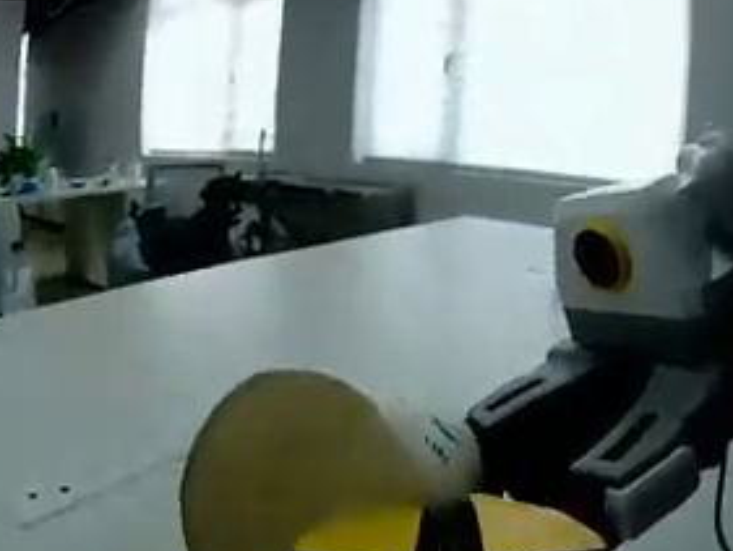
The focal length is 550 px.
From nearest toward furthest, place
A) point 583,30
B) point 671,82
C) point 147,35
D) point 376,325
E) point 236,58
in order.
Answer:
point 376,325 → point 671,82 → point 583,30 → point 236,58 → point 147,35

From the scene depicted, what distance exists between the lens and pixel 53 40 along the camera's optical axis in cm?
517.3

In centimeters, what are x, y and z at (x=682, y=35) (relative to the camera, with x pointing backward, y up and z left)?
(-187.3, 101.2, -129.2)

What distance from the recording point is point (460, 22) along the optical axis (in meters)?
2.52

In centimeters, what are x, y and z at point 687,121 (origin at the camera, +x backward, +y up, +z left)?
(-189.5, 62.6, -128.0)

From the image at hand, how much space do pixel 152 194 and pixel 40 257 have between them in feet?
8.43

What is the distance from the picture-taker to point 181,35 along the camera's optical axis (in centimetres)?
382.9

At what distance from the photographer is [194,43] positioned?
12.282ft

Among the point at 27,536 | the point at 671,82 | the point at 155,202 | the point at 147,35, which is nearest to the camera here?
the point at 27,536

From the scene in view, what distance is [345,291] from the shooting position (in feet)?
3.55

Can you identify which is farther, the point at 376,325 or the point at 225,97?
the point at 225,97

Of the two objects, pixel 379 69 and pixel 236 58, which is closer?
pixel 379 69

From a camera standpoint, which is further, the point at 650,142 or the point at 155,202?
the point at 155,202

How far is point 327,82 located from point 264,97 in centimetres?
57.5

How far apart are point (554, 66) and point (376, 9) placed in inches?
42.87

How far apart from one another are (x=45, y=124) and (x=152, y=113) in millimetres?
2337

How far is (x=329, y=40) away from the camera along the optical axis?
292.4 cm

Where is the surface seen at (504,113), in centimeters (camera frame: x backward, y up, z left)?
(-247.5, 76.6, -64.4)

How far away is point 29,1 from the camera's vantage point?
15.291 feet

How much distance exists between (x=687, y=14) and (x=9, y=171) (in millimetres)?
3817

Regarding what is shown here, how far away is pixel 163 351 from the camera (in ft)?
2.50

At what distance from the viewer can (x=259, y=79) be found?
11.066ft

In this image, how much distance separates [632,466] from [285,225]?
9.586 ft
